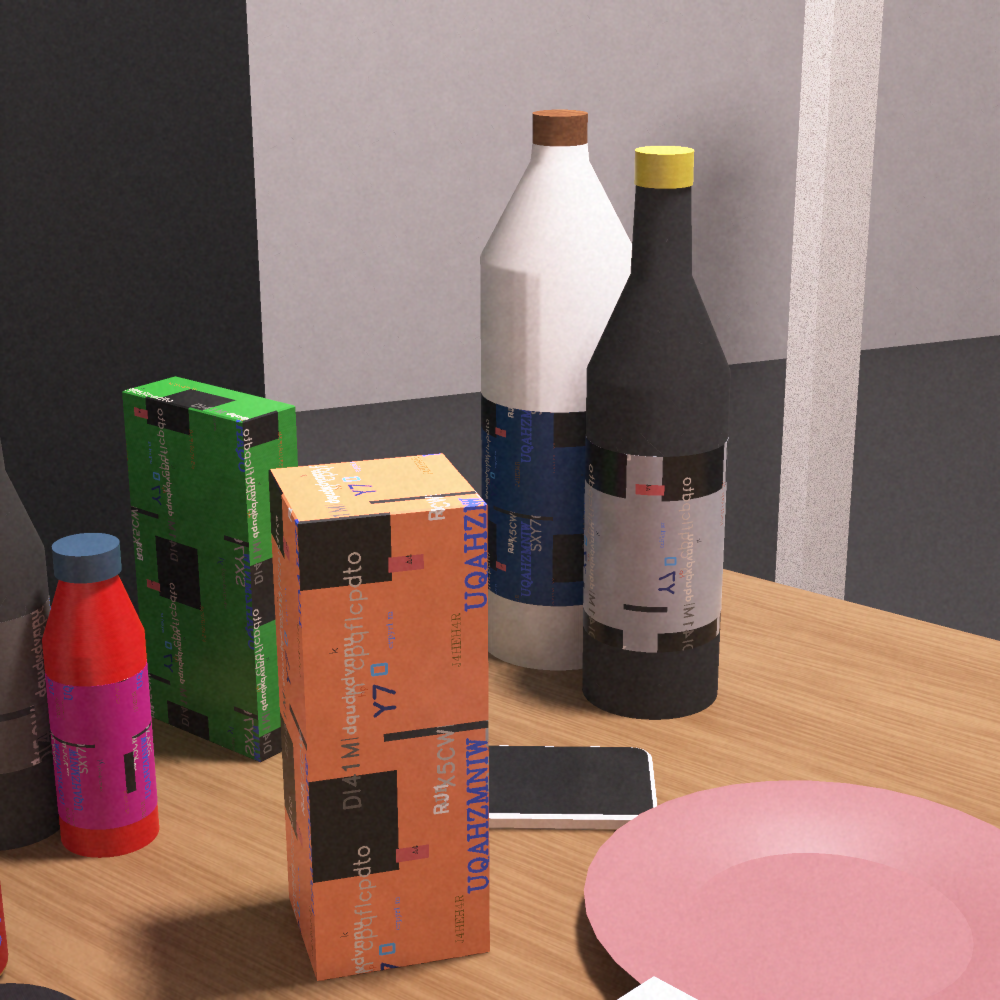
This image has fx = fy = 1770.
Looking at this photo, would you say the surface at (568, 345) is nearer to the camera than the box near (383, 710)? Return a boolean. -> False
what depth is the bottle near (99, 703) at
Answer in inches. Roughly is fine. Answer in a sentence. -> It's 32 inches away.
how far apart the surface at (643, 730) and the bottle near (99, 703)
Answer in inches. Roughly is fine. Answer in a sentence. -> I get 12 inches.
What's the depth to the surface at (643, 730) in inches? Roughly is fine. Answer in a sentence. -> The camera is 37 inches from the surface at (643, 730).
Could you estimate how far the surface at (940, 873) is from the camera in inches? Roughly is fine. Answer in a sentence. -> It's roughly 31 inches from the lens.
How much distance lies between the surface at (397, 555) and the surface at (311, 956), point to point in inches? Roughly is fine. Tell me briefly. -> 7 inches or so.
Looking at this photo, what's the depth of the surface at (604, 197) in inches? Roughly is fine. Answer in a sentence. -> I'd say 38 inches.
